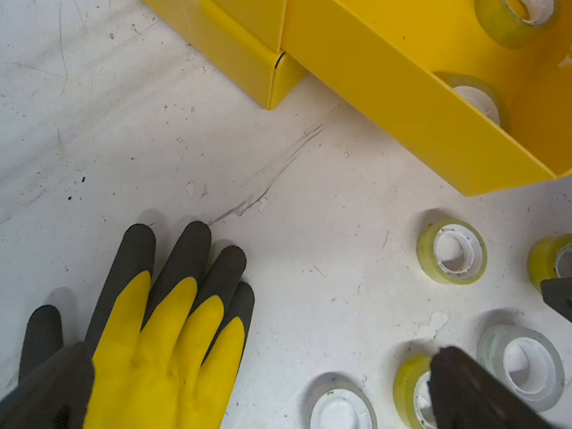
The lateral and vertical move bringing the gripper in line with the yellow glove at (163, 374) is 6.1 centimetres left and 11.1 centimetres down.
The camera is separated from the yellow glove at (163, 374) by 21.1 centimetres.
